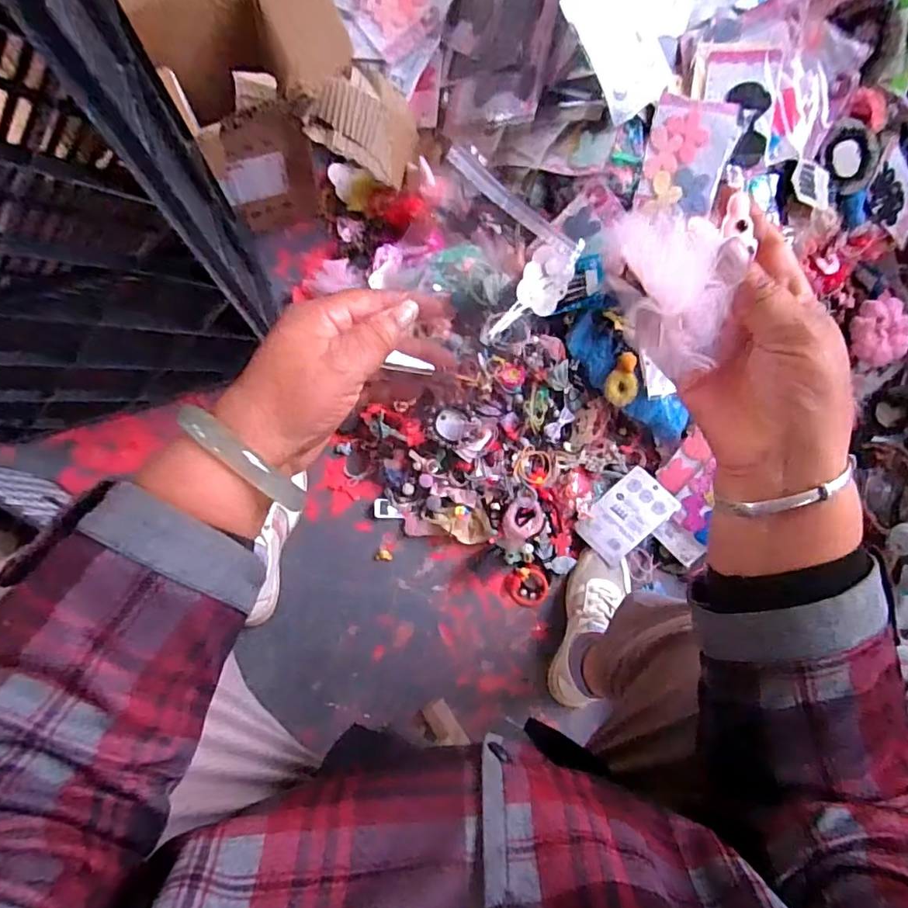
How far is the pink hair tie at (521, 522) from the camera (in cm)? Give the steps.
Edges: (520, 494), (520, 543)
Physical size ≈ 6.9 cm
Apparent size = 543 − 494 = 49 px
Focal length ≈ 550 px
Depth = focal length × physical size / apparent size = 550 × 6.9 / 49 = 77.4 cm
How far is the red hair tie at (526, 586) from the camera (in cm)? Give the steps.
Edges: (503, 585), (549, 585)
Physical size ≈ 6.8 cm
Apparent size = 549 − 503 = 46 px
Depth = focal length × physical size / apparent size = 550 × 6.8 / 46 = 81.3 cm
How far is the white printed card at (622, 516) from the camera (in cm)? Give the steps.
Edges: (590, 549), (661, 484)
Physical size ≈ 14.1 cm
Apparent size = √((661 − 590)² + (549 − 484)²) = 96 px
Depth = focal length × physical size / apparent size = 550 × 14.1 / 96 = 80.8 cm
